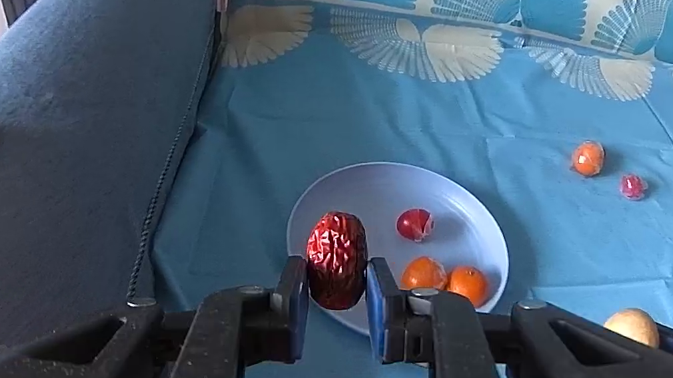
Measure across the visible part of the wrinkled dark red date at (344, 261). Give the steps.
Physical size ≈ 1.8 cm
Endpoints: (306, 261), (367, 261)
Size in the image = 367 - 306 = 61 px
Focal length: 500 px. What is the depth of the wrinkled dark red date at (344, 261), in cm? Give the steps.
Depth = focal length * physical size / size in the image = 500 * 1.8 / 61 = 14.8 cm
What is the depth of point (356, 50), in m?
0.699
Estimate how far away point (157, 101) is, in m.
0.435
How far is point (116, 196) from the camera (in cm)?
33.3
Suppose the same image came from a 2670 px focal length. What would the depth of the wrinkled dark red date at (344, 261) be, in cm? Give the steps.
Depth = focal length * physical size / size in the image = 2670 * 1.8 / 61 = 78.8 cm
